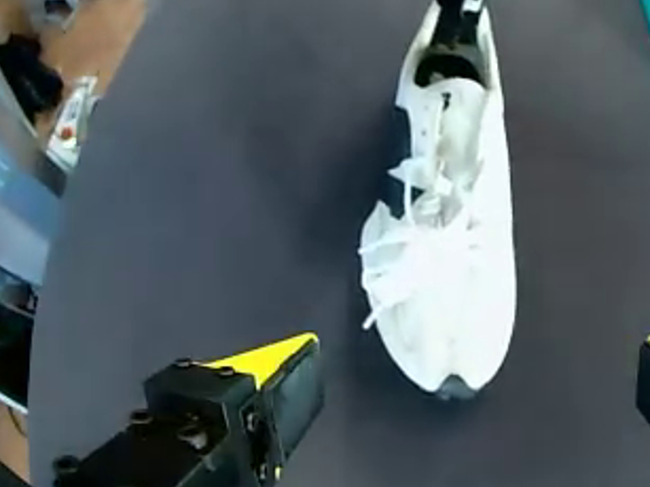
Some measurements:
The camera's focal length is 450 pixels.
Say whether the shoe near x=449, y=212 sits closer to the lens than point x=348, y=58 does.
(1) Yes
(2) No
(1) Yes
Report the point-to-point distance between the shoe near x=449, y=212 and point x=267, y=238.
(1) 7.7 cm
(2) 3.6 cm
(3) 16.7 cm
(3) 16.7 cm
Tell me how far into the scene point x=617, y=261 sits, measured from the camera.
(1) 61.6 cm
(2) 32.5 cm
(2) 32.5 cm
What distance separates point x=140, y=253 from the camera?
(1) 17.8 cm
(2) 38.2 cm
(2) 38.2 cm
